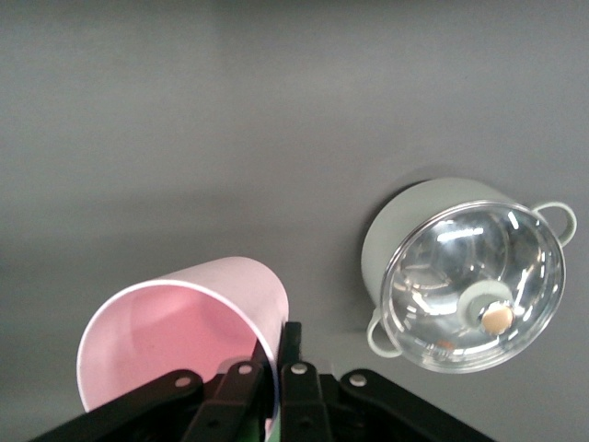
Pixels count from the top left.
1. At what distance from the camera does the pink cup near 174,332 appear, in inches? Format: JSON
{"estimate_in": 6.9}
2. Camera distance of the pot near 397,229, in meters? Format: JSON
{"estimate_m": 0.462}
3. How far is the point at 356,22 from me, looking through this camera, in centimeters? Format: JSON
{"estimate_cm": 46.6}
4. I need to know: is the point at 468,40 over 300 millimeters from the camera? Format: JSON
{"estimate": true}
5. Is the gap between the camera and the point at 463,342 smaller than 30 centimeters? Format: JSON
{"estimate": false}
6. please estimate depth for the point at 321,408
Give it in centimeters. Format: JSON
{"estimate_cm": 9.4}
